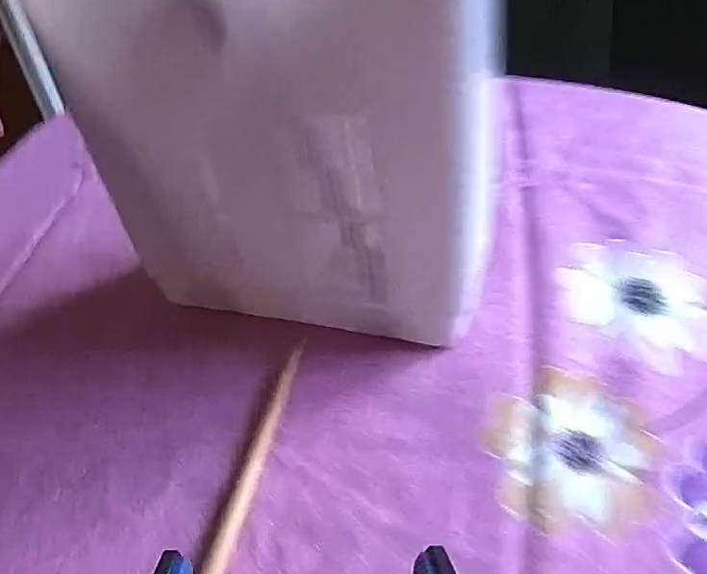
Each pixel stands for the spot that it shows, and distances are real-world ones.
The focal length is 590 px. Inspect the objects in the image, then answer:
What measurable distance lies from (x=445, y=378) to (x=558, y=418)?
4.3 cm

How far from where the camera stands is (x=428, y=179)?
0.543 feet

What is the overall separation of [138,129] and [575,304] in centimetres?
17.5

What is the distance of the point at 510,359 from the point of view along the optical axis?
0.21 m

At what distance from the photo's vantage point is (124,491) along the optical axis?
186 millimetres

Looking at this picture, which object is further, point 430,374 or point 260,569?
point 430,374

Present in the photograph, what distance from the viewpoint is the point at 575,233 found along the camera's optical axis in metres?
0.26

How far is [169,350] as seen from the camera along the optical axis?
0.765ft

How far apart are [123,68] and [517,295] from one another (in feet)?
0.55

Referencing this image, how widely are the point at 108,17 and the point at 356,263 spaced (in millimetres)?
112

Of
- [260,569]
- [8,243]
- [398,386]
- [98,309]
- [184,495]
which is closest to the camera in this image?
[260,569]

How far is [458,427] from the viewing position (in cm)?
19.3

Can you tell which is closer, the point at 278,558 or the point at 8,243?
the point at 278,558

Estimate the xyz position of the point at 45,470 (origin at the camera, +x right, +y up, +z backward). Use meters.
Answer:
(-0.117, -0.066, -0.195)

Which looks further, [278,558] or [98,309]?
[98,309]

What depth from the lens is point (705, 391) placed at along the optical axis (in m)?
0.19

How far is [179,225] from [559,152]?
214mm

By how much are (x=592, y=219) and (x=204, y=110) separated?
0.614 feet

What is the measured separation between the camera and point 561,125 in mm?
340

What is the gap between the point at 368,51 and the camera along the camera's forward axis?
0.14 metres

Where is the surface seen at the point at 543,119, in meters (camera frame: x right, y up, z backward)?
(0.117, 0.107, -0.345)

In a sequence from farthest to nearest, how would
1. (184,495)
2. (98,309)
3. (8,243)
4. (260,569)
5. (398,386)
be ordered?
(8,243) > (98,309) > (398,386) > (184,495) > (260,569)

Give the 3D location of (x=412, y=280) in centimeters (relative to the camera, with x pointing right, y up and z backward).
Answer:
(1.9, 0.3, -19.7)
